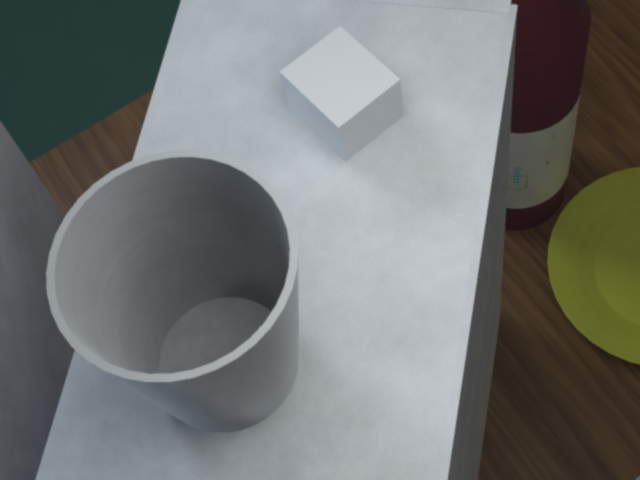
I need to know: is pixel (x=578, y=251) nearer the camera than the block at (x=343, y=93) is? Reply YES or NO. NO
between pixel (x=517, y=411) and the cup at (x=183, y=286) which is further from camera pixel (x=517, y=411)
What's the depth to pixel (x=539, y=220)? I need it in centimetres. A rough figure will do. 95 centimeters
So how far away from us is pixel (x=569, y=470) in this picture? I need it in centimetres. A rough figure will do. 86 centimeters
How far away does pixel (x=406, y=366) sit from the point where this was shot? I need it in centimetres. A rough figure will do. 49 centimeters
